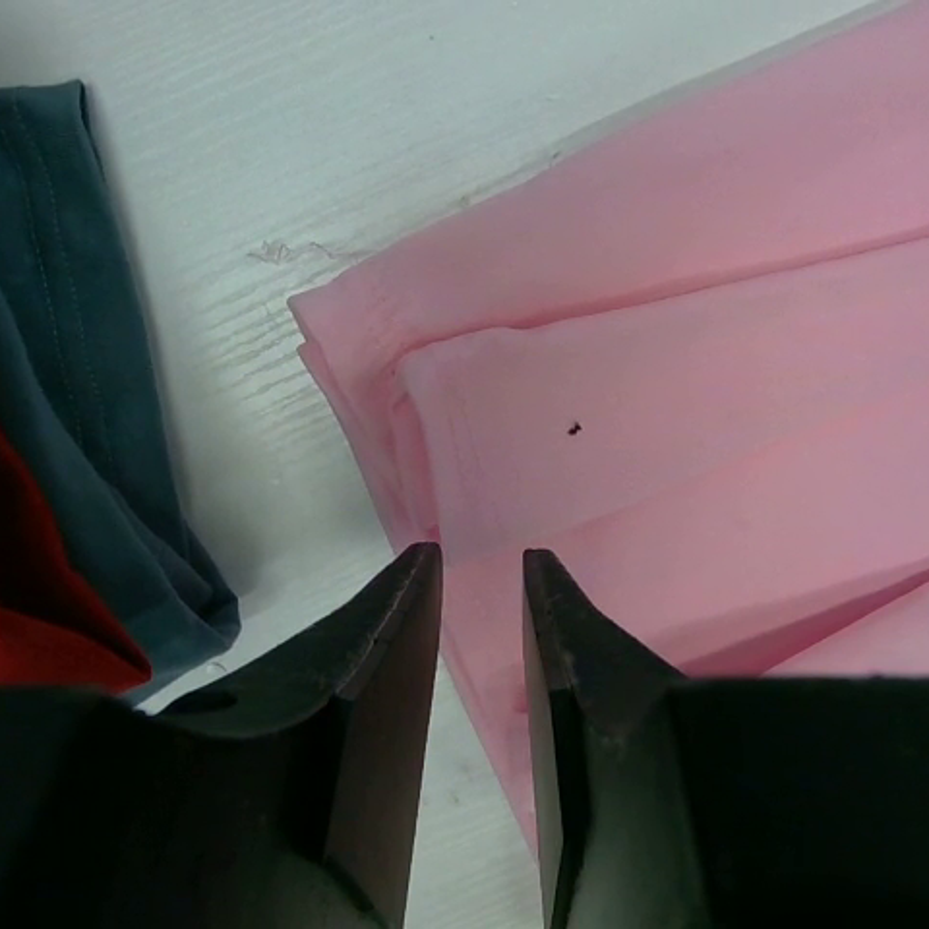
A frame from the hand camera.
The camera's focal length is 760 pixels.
[request] Sideways move to line up with the cloth near 10,256, please. No need to be exact.
[reply] Left by 118mm
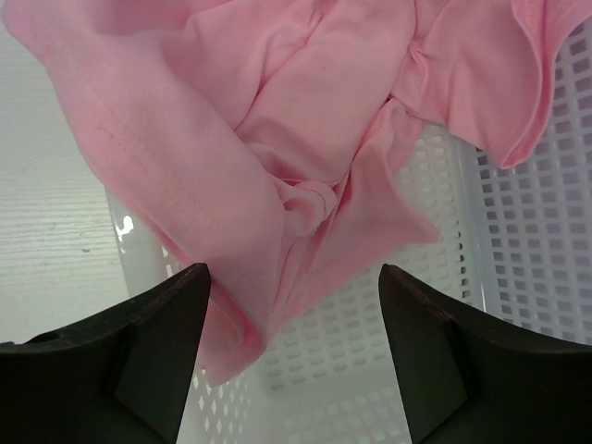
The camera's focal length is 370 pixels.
[request] Sideways move to line up with the pink cloth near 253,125, please. No need to be exact.
[reply] Left by 23mm
